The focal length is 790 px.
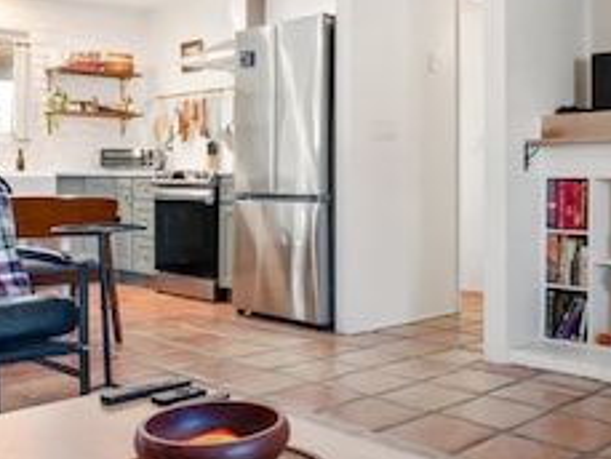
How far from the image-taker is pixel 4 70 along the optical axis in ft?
22.5

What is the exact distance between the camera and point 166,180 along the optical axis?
244 inches

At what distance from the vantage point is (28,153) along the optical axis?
22.9ft

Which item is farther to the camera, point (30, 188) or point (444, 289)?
point (30, 188)

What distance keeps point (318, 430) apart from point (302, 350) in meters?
2.62

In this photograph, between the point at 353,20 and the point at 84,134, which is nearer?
the point at 353,20

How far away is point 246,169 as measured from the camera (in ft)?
16.4

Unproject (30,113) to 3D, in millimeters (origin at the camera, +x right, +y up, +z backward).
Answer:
(-2360, 1031, -6937)

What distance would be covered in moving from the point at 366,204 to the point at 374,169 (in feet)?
0.68

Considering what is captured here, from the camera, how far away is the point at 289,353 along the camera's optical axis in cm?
402

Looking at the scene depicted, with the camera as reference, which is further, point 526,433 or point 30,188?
point 30,188

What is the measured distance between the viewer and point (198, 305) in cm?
563

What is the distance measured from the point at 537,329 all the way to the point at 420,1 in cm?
208

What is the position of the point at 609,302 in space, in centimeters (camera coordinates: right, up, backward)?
(150, -35, -380)

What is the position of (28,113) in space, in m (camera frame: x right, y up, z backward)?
(-2.38, 1.03, -6.92)

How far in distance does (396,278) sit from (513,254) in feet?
3.40

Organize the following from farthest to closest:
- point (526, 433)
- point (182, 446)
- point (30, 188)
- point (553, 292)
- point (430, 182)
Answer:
point (30, 188) → point (430, 182) → point (553, 292) → point (526, 433) → point (182, 446)

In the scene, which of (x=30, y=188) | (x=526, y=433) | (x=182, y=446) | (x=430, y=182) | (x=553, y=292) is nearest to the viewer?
(x=182, y=446)

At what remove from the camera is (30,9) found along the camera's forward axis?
22.7 ft

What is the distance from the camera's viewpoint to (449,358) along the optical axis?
3824 mm

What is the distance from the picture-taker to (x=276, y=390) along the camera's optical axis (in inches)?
131

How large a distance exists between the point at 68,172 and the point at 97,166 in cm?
43

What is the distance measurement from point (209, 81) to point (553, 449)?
16.2 feet
